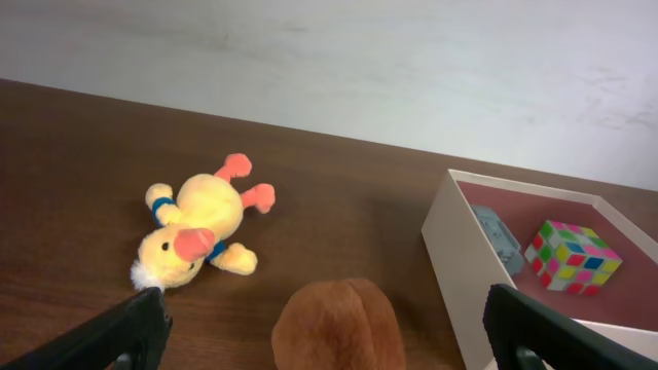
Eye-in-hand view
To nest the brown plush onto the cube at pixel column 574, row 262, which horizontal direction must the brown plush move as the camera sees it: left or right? right
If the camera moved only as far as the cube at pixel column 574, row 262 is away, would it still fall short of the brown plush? no
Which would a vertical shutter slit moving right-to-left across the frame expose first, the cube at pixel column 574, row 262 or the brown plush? the cube
